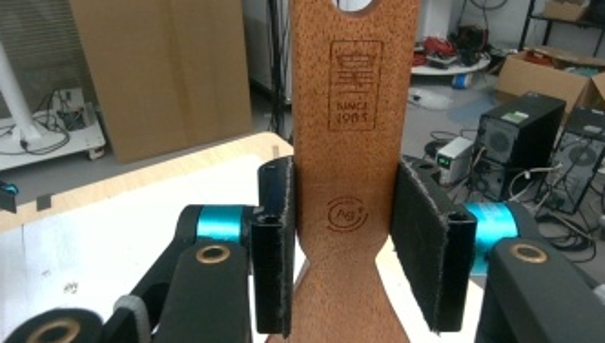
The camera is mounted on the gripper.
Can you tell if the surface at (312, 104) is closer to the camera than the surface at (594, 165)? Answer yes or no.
yes
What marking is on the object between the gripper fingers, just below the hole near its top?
It has a rectangular engraved emblem with the word "SINCE" and a year beneath it.
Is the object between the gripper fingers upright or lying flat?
Upright
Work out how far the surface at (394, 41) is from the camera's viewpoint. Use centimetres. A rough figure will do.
8
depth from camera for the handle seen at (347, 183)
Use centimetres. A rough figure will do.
9
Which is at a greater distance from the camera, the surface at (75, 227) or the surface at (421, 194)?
surface at (75, 227)
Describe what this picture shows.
A black robot gripper with blue bands holds a brown wooden utensil over a white-topped table, with a large cardboard panel, black electronic boxes and tangled cables in the background.
